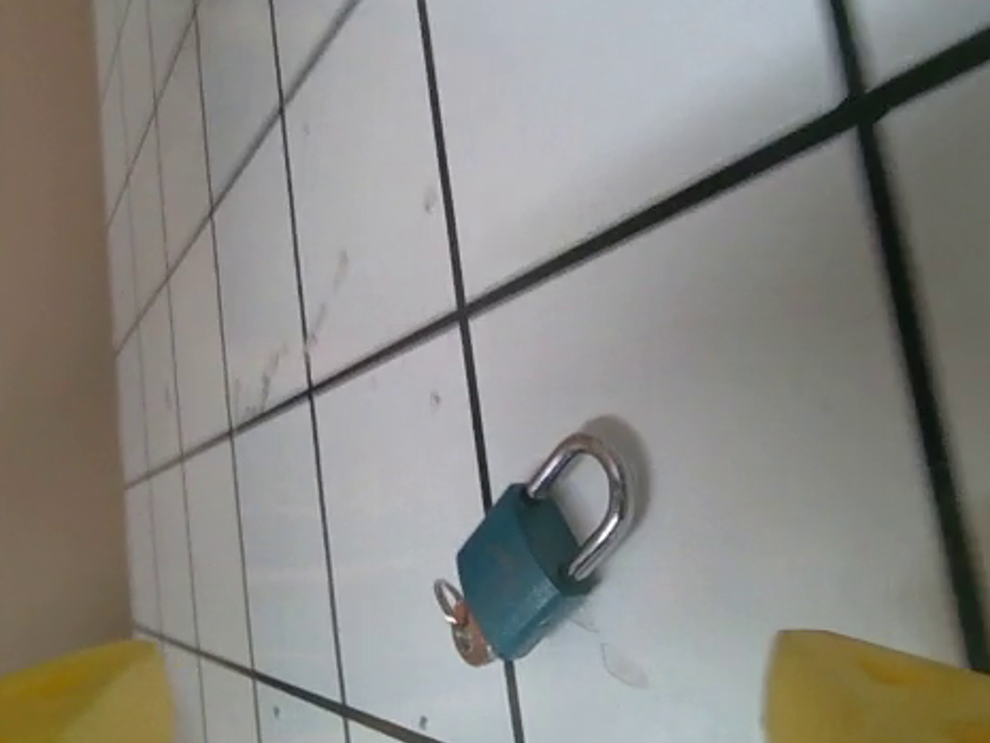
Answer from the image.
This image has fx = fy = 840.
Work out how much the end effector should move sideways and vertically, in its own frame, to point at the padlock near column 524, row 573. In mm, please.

12 millimeters to the right; 30 millimeters down

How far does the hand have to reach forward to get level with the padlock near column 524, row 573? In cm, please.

about 5.4 centimeters

